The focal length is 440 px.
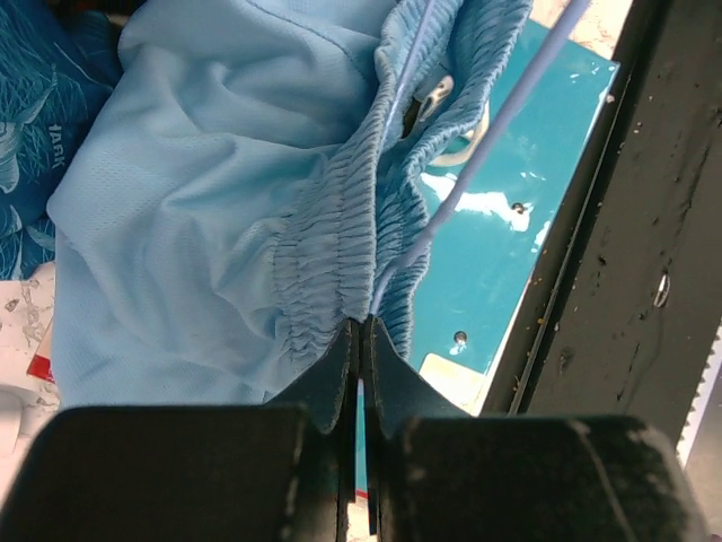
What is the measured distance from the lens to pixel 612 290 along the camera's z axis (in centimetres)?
30.7

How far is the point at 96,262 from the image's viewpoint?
0.624 feet

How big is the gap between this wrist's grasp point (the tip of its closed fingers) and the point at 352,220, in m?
0.036

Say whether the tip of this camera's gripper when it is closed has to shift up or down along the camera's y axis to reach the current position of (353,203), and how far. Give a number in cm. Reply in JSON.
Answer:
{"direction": "up", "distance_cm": 4.2}

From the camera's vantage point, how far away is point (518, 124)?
270mm

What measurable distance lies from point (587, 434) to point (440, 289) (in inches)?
9.35

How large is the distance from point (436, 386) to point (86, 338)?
0.645ft

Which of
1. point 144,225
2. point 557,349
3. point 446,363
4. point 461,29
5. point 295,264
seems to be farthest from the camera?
point 557,349

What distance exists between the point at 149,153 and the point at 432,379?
195 millimetres

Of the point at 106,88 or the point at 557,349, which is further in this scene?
the point at 557,349

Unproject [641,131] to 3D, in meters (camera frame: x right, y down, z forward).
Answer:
(0.193, -0.099, 0.308)

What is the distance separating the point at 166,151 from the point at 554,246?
26.0cm

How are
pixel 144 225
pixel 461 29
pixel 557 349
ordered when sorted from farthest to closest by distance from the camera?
pixel 557 349 > pixel 461 29 > pixel 144 225

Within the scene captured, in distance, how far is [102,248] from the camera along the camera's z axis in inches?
7.42

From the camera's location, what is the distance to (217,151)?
191 millimetres

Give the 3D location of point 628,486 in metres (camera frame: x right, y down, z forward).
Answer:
(0.018, 0.015, 0.030)

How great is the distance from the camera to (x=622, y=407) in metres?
0.308

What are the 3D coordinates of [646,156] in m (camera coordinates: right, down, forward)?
(0.197, -0.082, 0.309)

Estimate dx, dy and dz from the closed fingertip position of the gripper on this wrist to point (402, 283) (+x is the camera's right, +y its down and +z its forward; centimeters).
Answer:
(1.4, -1.4, 1.4)

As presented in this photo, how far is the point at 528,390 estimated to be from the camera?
1.018ft

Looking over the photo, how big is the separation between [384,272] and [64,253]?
0.178 meters

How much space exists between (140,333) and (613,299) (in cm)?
29.6

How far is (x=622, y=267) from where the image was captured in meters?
0.308

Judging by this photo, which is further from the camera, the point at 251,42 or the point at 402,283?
the point at 251,42

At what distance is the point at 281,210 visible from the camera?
0.618 ft

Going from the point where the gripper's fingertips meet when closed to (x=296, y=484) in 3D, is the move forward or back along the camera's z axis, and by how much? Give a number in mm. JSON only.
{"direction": "back", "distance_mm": 114}
